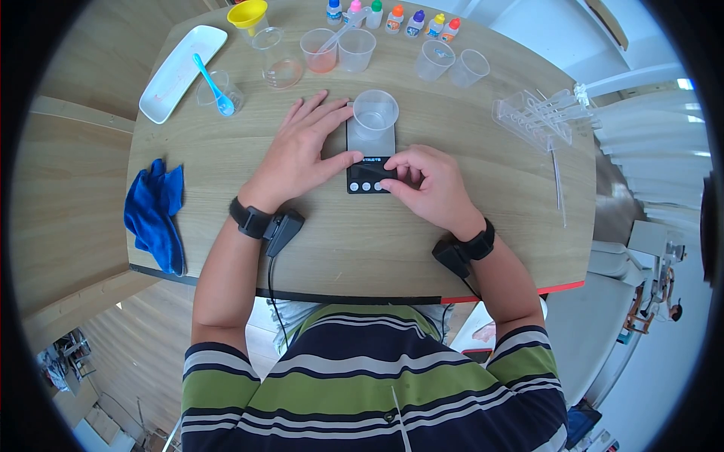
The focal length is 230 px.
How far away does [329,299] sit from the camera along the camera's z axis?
1.166 ft

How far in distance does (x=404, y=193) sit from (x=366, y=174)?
6.1 cm

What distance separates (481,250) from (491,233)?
0.096 feet

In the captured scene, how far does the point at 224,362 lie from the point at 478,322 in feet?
2.533

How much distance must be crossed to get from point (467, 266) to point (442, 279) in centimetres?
4.8

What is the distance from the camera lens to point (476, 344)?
2.342ft

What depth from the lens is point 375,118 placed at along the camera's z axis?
11.86 inches

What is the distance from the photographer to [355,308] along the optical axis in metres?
0.406

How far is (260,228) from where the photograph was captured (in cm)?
27.6

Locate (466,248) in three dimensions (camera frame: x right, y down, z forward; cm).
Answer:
(15.0, 2.9, 31.5)

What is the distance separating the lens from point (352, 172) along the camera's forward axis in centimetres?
31.8

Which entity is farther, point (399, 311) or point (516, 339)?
point (399, 311)

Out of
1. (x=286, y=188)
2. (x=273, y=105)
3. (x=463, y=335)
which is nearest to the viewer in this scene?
(x=286, y=188)

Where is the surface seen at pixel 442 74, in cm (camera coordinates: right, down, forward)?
(13.7, -26.7, 32.0)

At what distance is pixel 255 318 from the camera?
3.520 ft

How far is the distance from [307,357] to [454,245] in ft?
0.860

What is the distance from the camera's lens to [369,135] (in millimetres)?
309

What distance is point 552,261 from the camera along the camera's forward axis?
0.382 metres

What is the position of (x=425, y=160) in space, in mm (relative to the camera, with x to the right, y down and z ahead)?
(77, -86, 274)

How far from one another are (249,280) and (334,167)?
200mm

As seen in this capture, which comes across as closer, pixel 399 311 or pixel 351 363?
pixel 351 363

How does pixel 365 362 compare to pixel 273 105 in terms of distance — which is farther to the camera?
pixel 273 105

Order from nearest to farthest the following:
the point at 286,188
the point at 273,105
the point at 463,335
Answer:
1. the point at 286,188
2. the point at 273,105
3. the point at 463,335
